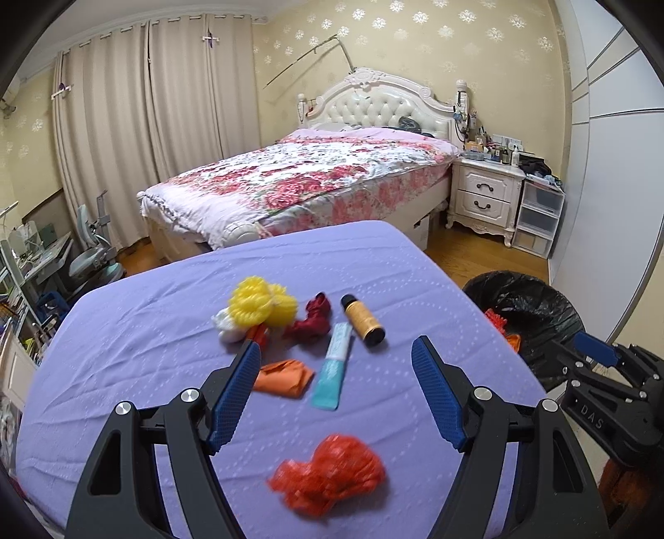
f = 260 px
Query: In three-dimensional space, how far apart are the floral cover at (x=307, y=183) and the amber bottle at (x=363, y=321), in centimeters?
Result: 63.4 centimeters
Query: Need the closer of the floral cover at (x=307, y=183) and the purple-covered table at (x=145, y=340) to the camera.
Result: the purple-covered table
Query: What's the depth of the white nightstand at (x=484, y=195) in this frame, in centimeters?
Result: 148.6 centimeters
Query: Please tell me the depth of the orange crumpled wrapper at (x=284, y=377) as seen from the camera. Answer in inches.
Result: 8.5 inches
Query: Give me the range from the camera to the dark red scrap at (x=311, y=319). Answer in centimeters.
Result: 25.4 centimeters
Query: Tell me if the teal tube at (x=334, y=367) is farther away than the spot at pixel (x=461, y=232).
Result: no
